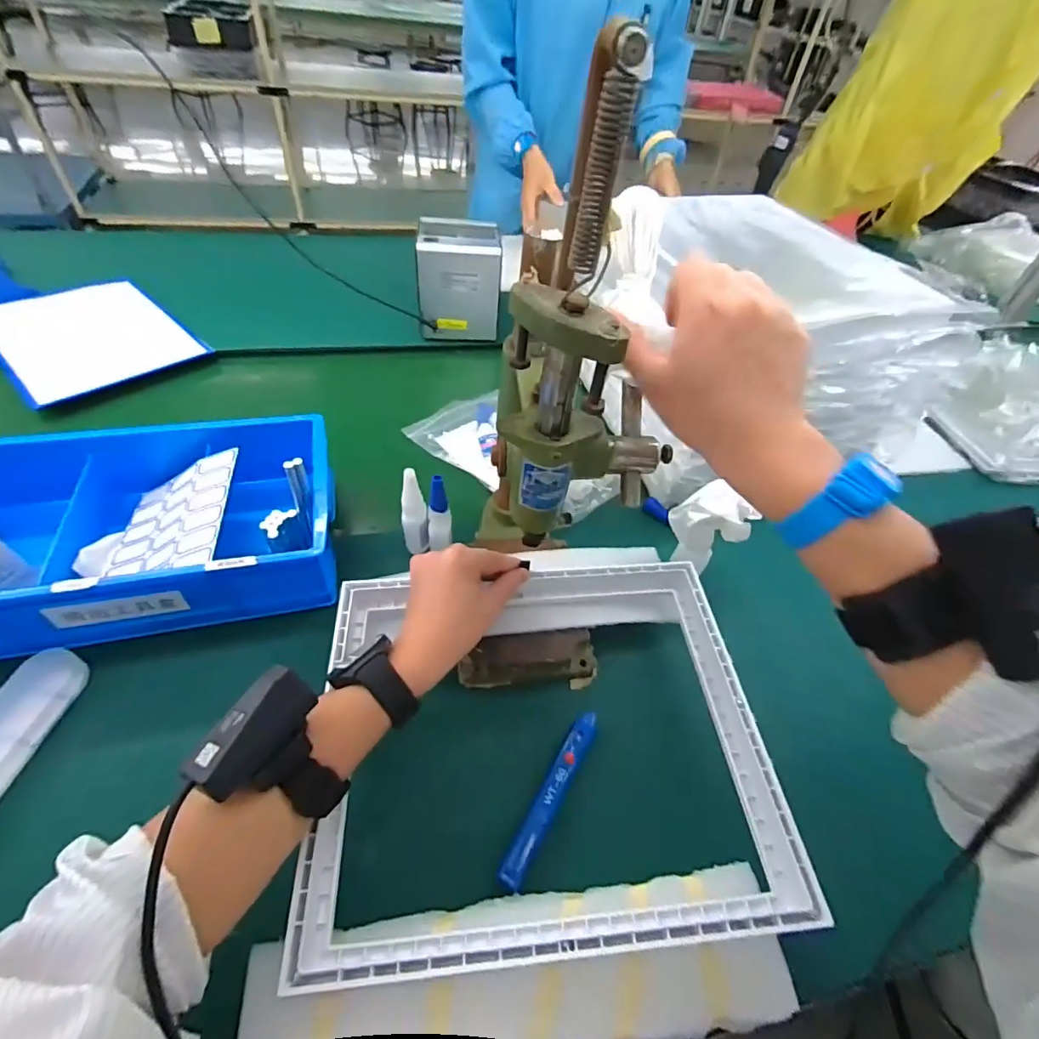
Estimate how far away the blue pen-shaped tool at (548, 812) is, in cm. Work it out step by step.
Edge pixels: (591, 712), (504, 889)
Actual size across the view ≈ 15.7 cm
Apparent size = √((591 − 504)² + (889 − 712)²) = 197 px
Focal length ≈ 510 px
Depth = focal length × actual size ÷ apparent size = 510 × 15.7 ÷ 197 = 40.6 cm
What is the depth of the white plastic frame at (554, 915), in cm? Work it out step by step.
Edge pixels: (287, 919), (832, 919)
Actual size across the view ≈ 42.3 cm
Apparent size = 832 − 287 = 545 px
Depth = focal length × actual size ÷ apparent size = 510 × 42.3 ÷ 545 = 39.6 cm
